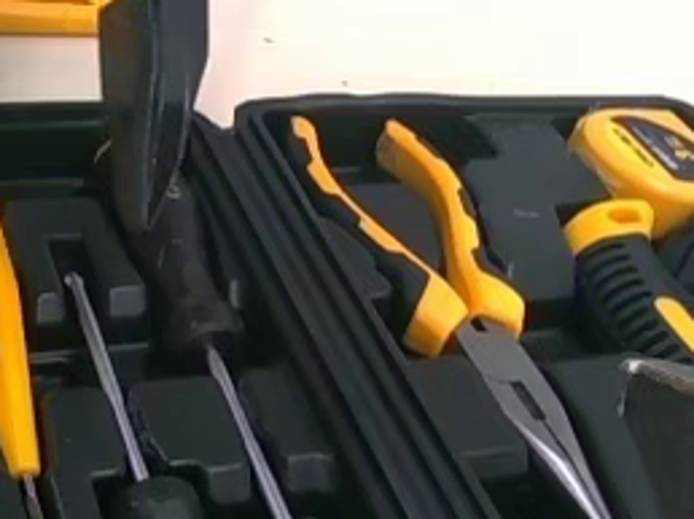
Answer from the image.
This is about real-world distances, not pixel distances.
Operator: distance from the point at [133, 482] to the point at [482, 358]? Tell me briefly.
Robot: They're about 10.2 centimetres apart.
Operator: What is the true 3D distance from the point at [372, 337] to the point at [181, 259]? Tell me briefly.
Robot: Approximately 5.4 centimetres.
Operator: Give the depth of the point at [181, 259] relative to the camera. Tell me briefly.
Robot: Maybe 27.7 centimetres.
Operator: At what distance from the camera does the point at [133, 482] appear? Tell me briefly.
Robot: I'd say 22.3 centimetres.
